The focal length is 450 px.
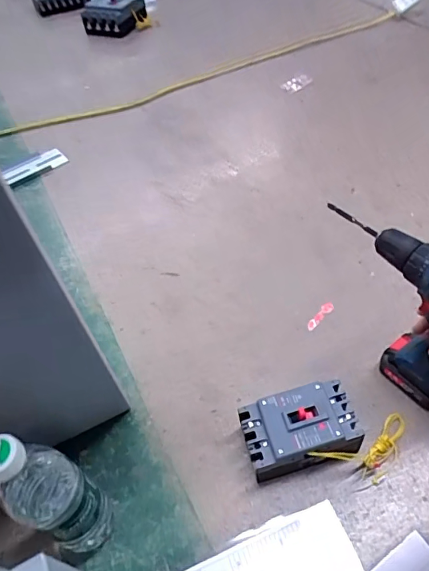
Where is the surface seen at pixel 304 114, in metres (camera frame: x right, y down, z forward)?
(0.209, -0.395, 1.035)

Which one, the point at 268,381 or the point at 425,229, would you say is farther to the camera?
the point at 425,229

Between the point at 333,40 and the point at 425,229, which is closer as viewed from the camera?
the point at 425,229

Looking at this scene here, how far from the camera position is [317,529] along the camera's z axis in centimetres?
50.3

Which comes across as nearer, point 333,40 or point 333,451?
point 333,451

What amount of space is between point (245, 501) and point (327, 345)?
239 mm

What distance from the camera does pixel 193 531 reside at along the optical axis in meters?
0.52

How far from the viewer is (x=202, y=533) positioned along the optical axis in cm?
51.6

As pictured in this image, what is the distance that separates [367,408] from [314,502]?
0.453 feet

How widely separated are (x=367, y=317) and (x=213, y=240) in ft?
1.00

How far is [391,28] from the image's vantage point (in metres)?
1.22

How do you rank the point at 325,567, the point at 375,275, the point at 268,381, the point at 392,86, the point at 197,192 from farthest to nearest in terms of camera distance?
the point at 392,86, the point at 197,192, the point at 375,275, the point at 268,381, the point at 325,567

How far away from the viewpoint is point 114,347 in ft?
2.26

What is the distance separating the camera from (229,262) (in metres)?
0.78

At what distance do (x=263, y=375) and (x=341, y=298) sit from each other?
18.2cm

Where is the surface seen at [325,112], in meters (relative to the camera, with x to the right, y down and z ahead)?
(0.265, -0.414, 1.069)

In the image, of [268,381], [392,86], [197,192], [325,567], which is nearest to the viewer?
[325,567]

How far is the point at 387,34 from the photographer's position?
1.20m

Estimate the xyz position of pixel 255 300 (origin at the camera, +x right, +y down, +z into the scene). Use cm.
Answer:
(6.6, 2.3, 71.4)

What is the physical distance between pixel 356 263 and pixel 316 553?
0.43 meters

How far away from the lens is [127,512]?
0.54m

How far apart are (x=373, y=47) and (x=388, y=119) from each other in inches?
8.44

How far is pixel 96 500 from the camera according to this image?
475 millimetres
